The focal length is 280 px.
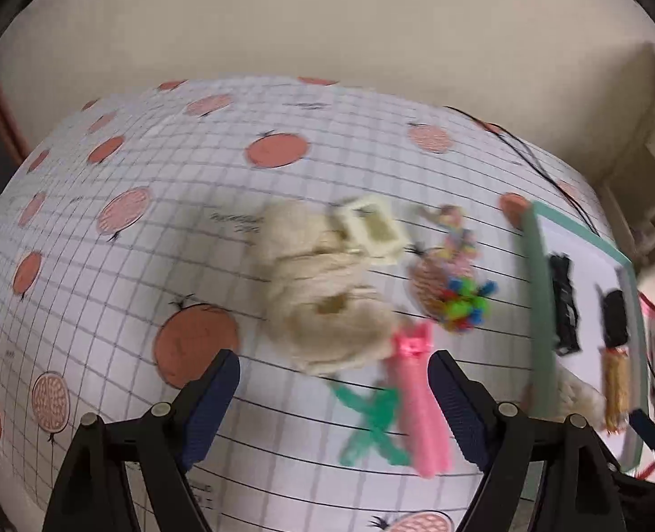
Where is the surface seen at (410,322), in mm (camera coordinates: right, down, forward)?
(61, 40, 191)

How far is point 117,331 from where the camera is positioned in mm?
169

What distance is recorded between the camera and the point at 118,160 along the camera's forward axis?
0.890 ft

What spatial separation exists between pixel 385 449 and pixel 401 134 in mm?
331

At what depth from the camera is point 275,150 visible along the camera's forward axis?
0.911 ft

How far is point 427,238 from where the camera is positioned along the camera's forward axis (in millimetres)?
230

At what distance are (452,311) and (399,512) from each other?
142 millimetres

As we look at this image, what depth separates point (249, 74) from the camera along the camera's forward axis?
15.33 inches

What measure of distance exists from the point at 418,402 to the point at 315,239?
119mm

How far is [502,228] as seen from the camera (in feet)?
0.809

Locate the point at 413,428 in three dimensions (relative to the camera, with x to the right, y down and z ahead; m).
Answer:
(0.052, 0.097, 0.138)

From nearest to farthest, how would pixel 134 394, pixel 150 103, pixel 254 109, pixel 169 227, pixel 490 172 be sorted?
pixel 134 394
pixel 169 227
pixel 490 172
pixel 254 109
pixel 150 103

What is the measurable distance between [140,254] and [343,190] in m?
0.195

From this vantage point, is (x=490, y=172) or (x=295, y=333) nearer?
(x=295, y=333)

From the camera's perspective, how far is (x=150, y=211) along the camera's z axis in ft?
0.751

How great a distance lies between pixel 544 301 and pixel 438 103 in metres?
0.385

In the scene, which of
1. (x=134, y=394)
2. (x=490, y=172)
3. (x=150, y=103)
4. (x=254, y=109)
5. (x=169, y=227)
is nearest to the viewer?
(x=134, y=394)

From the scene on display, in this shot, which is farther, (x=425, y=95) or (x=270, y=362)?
(x=425, y=95)

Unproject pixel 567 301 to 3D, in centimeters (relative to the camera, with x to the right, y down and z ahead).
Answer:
(21.9, 2.8, 18.0)

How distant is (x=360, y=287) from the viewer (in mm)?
171

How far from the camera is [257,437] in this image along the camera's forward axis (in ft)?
0.477

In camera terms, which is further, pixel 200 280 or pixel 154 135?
pixel 154 135

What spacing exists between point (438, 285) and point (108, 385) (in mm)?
275
